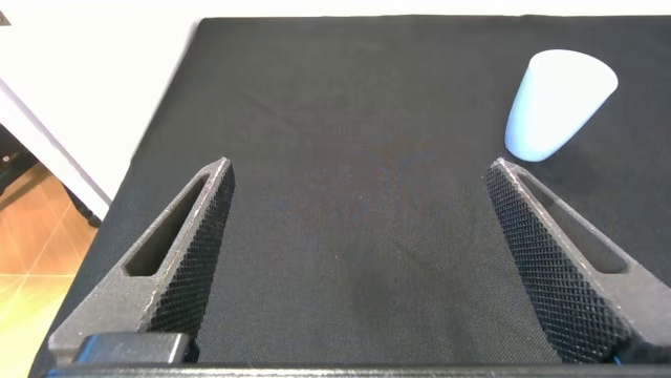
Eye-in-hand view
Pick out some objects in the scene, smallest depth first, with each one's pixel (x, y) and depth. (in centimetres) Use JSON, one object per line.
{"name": "light blue cup", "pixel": [559, 91], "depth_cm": 30.7}
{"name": "black cloth", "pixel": [363, 227], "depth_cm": 33.9}

